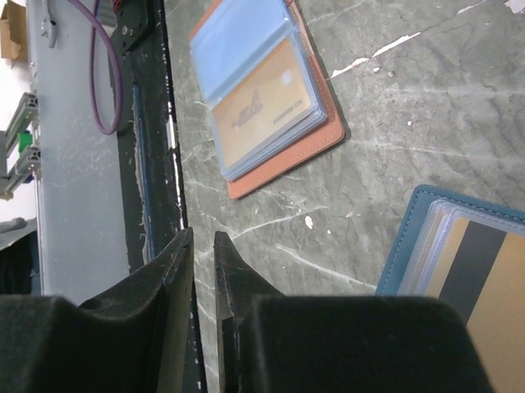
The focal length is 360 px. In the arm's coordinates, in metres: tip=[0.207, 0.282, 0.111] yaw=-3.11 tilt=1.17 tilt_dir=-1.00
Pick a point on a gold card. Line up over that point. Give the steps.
Gold card: at (268, 100)
Going straight down, the gripper lands at: (337, 229)
Error right in the picture: about -0.039 m
Error up in the picture: about 0.085 m
Picture right, in the arm's axes = (cos(yaw), sin(yaw)) = (cos(-3.11), sin(-3.11)) = (-1.000, -0.032)
Picture up, in the arm's axes = (-sin(yaw), cos(yaw)) = (0.032, -1.000)
Move = error right * picture right + error up * picture up = -0.039 * (-1.000, -0.032) + 0.085 * (0.032, -1.000) = (0.042, -0.084) m
New position = tip + move = (0.207, 0.282) + (0.042, -0.084) = (0.249, 0.198) m
Distance to move = sqrt(0.042^2 + (-0.084)^2) = 0.094 m
Lined up before moving (within 0.02 m)? 0.094 >= 0.02, so no
